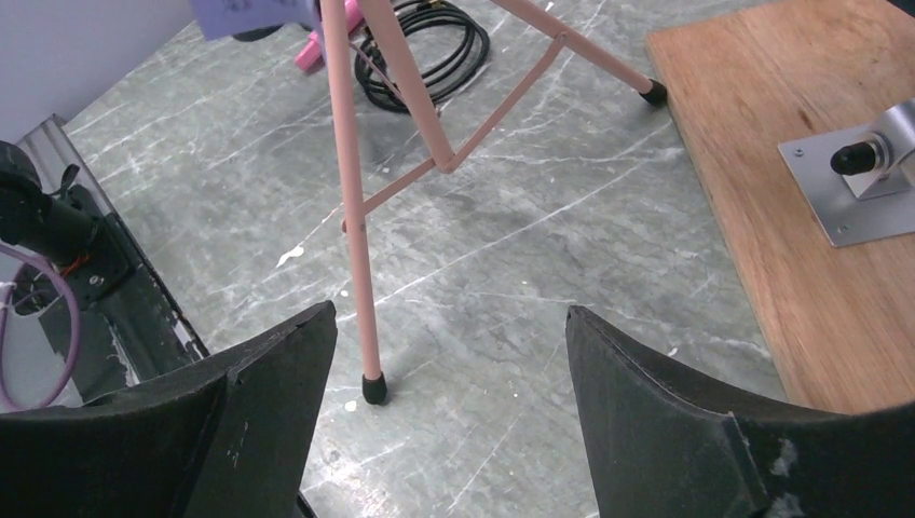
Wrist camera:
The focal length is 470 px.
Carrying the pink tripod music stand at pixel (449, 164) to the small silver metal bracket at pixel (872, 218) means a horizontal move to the right in the frame.
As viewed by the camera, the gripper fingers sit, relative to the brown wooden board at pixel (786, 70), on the left.
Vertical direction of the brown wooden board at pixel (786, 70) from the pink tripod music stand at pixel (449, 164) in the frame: up
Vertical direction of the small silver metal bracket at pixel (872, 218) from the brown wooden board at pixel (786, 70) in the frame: down
